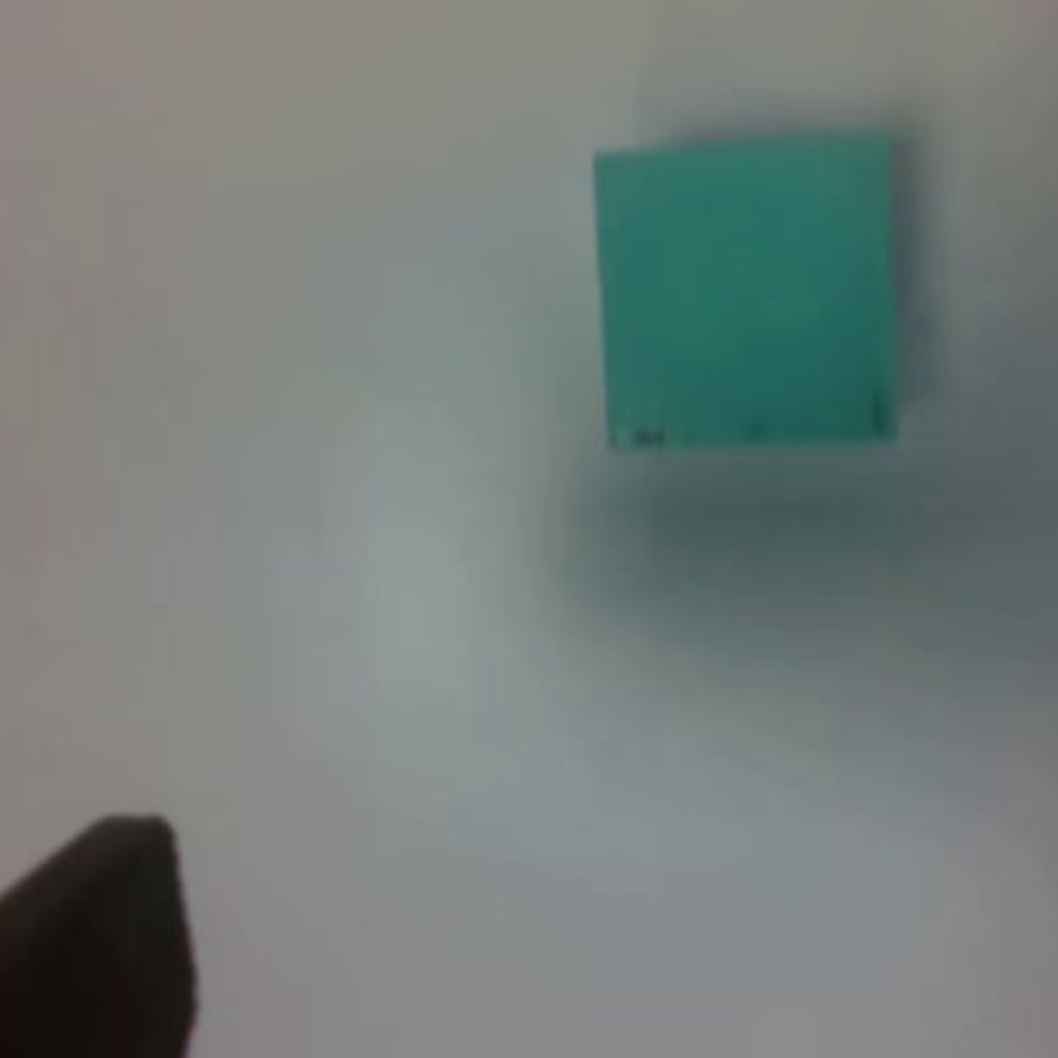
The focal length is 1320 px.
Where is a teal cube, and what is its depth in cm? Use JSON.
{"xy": [750, 292], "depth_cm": 18.4}
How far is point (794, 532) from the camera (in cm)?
22.2
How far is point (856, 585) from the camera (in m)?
0.221
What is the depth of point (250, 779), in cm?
23.9
